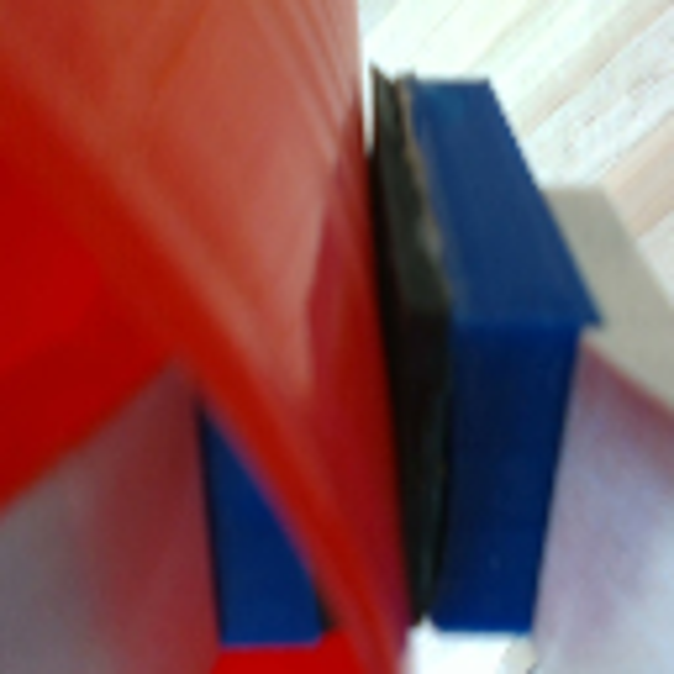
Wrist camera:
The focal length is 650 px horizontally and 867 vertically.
point (529, 71) to point (639, 129) dist (millimeters):
57
point (623, 71) z-depth (millimeters):
279
camera range to point (592, 81) (millimeters):
280
point (408, 44) distance from lens (millimeters):
269
